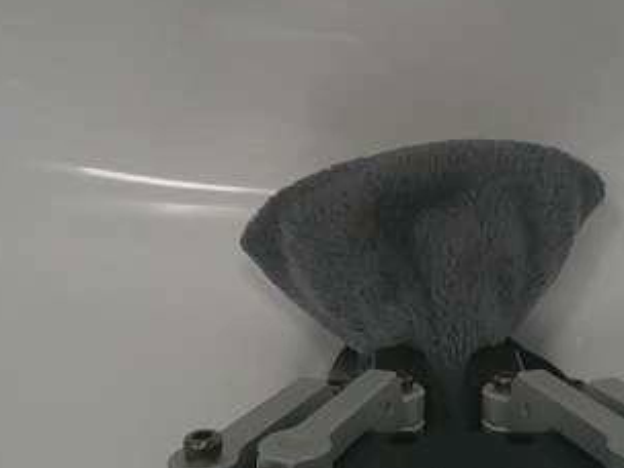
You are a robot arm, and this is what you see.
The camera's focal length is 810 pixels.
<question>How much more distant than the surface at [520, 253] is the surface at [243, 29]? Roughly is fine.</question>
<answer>Roughly 5 cm farther from the camera.</answer>
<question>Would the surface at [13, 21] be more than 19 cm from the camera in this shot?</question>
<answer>Yes.</answer>
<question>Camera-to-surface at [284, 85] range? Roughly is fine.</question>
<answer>Roughly 25 cm from the viewpoint.</answer>
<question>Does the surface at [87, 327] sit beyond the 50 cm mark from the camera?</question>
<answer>No.</answer>
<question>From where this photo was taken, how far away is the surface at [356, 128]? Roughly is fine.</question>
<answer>25 cm, roughly.</answer>
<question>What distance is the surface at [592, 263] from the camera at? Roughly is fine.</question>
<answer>The camera is 23 cm from the surface at [592, 263].</answer>
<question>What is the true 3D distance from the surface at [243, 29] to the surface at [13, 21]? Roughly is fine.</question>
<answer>Roughly 7 cm.</answer>
